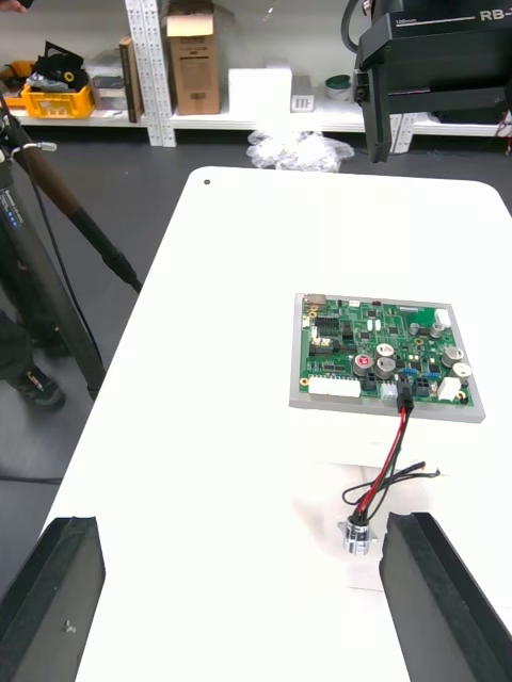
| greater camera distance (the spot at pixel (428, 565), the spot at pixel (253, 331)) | the spot at pixel (253, 331) |
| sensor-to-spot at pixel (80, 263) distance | 200.0 cm |
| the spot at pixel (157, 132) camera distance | 266.8 cm |
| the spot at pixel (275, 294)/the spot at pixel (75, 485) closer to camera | the spot at pixel (75, 485) |
